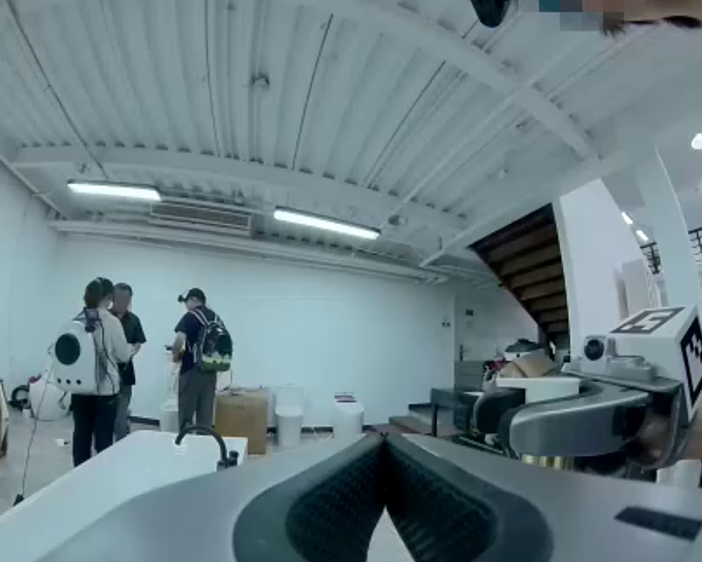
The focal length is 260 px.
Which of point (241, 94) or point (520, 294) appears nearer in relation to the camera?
point (241, 94)

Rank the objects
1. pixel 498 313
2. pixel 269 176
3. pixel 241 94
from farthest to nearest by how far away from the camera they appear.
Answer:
1. pixel 498 313
2. pixel 269 176
3. pixel 241 94

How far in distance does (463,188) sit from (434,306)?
2.598 metres

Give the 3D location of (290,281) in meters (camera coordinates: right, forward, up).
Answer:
(-0.985, 4.211, -0.009)

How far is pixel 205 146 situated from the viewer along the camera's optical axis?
7.916ft

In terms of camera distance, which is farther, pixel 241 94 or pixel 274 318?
pixel 274 318

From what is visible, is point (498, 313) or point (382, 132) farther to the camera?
point (498, 313)

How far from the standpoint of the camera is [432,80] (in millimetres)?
1603

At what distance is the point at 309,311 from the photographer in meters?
4.158

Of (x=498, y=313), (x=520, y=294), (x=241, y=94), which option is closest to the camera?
(x=241, y=94)

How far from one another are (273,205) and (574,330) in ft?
12.165

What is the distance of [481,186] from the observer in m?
2.667

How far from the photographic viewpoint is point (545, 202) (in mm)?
2238

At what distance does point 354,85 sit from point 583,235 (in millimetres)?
2600

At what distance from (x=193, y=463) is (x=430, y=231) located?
3.784 m

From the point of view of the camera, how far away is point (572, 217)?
2122 millimetres

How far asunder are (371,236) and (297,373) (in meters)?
2.342

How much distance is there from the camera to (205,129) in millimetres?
2183

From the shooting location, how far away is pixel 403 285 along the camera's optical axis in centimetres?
472.4

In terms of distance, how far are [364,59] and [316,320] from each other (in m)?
3.456

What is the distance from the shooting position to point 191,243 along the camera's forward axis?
390.8cm

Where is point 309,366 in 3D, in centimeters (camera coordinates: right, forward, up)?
(-66.2, 392.5, -133.1)

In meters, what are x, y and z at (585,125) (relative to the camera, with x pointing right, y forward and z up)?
(1.931, 1.550, 1.375)
